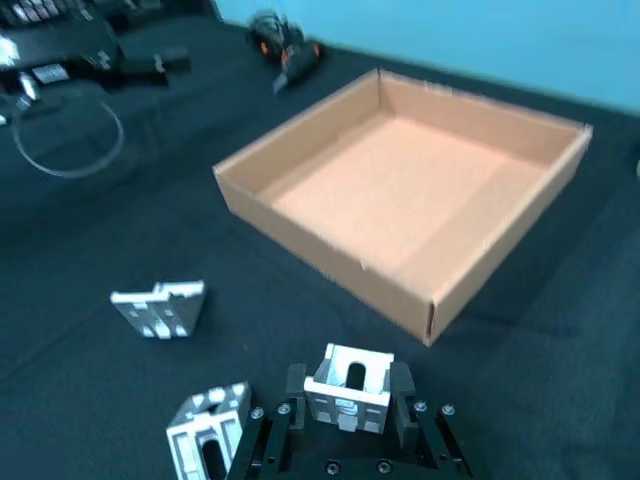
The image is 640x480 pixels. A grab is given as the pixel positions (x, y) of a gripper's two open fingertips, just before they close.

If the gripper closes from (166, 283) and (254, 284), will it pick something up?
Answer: No

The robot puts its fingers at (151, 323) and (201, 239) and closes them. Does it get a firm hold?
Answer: No

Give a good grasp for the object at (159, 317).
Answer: [[112, 319], [222, 307]]

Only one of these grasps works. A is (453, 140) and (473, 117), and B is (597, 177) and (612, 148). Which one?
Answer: A

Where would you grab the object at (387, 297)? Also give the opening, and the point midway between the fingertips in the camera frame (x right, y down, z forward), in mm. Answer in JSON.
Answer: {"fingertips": [[505, 215], [550, 228]], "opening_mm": 30, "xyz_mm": [142, -13, 268]}

